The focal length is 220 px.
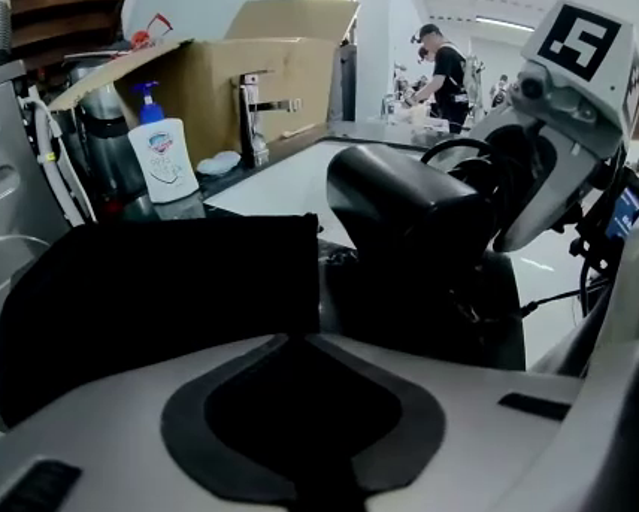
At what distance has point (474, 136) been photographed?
16.9cm

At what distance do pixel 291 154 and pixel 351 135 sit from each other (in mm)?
236

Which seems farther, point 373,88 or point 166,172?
point 373,88

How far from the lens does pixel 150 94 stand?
0.658ft

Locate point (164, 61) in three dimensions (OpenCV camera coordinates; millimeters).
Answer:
(-310, -392, 294)

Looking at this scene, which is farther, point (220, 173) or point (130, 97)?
point (130, 97)

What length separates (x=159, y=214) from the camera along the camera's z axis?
0.267 meters

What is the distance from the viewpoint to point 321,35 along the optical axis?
0.586m

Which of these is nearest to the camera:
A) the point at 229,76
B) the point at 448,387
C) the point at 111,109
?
the point at 448,387

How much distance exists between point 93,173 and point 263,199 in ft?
4.561

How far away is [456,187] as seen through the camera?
10.2 centimetres

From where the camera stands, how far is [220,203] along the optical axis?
1.021 ft

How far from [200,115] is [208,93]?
0.055m

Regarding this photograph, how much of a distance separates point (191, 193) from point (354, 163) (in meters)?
0.276

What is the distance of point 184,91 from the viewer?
0.339m

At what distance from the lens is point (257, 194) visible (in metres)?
0.345

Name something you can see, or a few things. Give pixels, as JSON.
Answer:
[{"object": "black cloth bag", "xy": [159, 293]}]

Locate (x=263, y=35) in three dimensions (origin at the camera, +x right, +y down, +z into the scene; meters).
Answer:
(-0.205, -0.884, 0.634)
